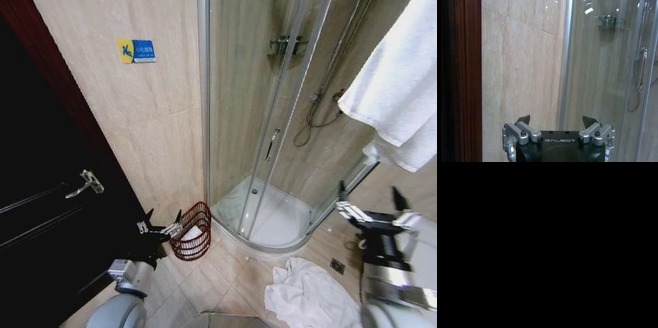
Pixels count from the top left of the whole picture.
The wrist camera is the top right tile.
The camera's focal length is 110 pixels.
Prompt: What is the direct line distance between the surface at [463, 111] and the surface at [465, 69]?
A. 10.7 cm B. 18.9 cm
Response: A

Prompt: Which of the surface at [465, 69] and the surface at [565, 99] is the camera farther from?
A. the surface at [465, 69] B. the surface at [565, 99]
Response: B

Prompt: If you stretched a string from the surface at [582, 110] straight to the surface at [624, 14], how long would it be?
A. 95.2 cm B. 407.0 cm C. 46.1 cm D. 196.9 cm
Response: C

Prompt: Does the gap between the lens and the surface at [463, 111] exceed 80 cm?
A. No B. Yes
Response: A

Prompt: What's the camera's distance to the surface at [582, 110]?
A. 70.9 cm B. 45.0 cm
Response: A

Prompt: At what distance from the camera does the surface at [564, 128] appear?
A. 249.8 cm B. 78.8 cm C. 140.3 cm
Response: B

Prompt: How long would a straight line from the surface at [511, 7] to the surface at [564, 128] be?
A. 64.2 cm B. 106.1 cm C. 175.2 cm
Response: A

